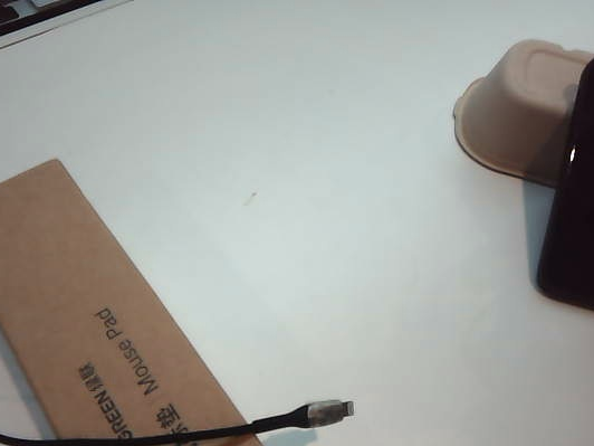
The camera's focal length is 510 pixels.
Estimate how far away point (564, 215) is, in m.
0.325
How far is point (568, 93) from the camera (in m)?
0.357
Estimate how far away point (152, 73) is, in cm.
43.3
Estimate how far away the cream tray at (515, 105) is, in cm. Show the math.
Real size ≈ 10.3 cm
Opposite edges: (496, 171), (537, 41)
Apparent size = √((537 − 496)² + (171 − 41)²) = 136 px
Distance from the camera = focal length × real size / apparent size = 510 × 10.3 / 136 = 38.6 cm
